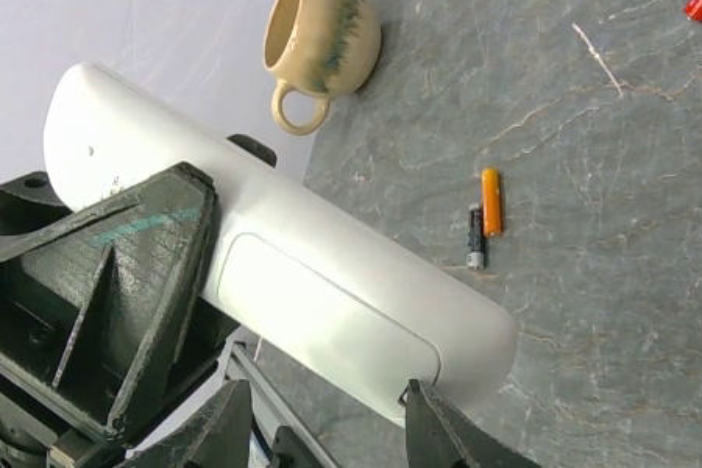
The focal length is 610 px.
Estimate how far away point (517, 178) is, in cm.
36.5
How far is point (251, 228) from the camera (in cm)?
15.0
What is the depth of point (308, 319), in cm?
15.3
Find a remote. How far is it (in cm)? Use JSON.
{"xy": [292, 265], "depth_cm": 15.0}
